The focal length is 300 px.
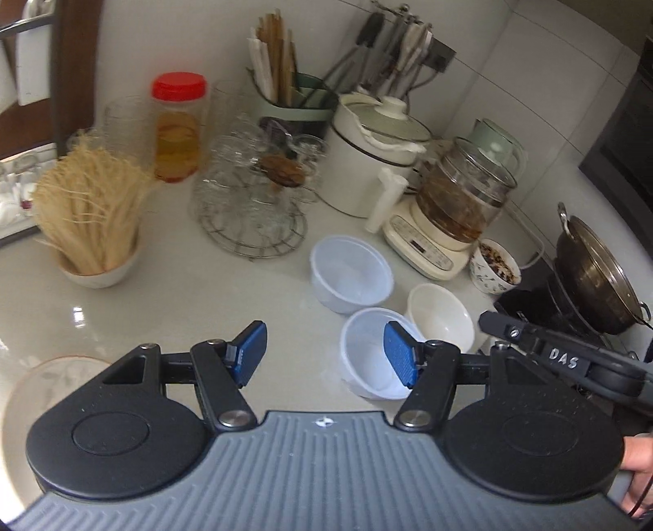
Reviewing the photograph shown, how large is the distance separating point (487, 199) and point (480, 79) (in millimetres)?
734

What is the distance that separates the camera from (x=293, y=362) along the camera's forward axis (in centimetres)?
33.9

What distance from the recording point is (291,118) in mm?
491

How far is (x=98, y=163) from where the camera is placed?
26.5cm

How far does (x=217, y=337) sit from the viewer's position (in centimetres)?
32.3

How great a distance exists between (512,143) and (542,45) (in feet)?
1.536

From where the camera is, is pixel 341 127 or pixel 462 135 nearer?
pixel 341 127

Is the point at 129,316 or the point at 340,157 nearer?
the point at 129,316

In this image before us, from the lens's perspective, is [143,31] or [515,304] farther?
[515,304]

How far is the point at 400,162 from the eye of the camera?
47.8cm

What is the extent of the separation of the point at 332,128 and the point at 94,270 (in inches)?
16.69

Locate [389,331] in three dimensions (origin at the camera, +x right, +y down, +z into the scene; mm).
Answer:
(28, 33, 133)

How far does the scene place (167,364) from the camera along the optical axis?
0.089m

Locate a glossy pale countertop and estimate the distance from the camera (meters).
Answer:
[172,294], 0.334 meters

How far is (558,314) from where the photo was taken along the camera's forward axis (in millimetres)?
567

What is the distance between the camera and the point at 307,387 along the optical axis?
1.061 feet

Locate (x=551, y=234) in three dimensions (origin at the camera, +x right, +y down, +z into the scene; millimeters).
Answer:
(770, -80, 838)

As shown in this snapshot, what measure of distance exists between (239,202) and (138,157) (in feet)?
0.525
